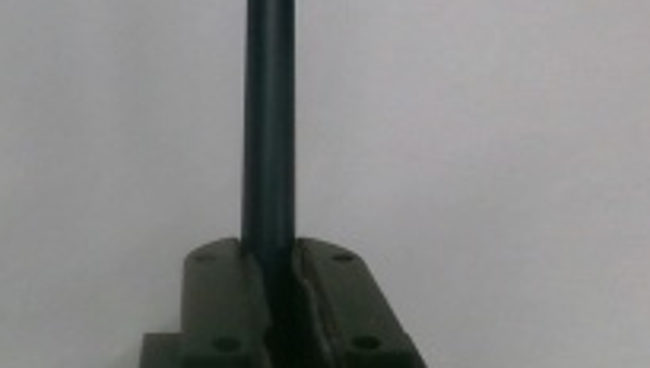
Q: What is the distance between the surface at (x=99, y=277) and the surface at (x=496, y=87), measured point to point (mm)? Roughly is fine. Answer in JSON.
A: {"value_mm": 105}
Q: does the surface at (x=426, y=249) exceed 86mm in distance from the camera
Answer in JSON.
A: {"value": true}
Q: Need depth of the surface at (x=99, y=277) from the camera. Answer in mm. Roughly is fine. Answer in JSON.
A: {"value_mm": 135}
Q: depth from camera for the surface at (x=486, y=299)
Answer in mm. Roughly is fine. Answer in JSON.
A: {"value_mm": 166}
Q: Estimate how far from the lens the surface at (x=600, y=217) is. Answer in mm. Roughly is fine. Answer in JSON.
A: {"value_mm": 181}
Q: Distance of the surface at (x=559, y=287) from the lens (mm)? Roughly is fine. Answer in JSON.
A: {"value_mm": 173}
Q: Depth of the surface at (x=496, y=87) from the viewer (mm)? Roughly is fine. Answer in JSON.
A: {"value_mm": 179}
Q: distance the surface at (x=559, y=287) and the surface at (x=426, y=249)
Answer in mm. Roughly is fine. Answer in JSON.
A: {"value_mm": 35}
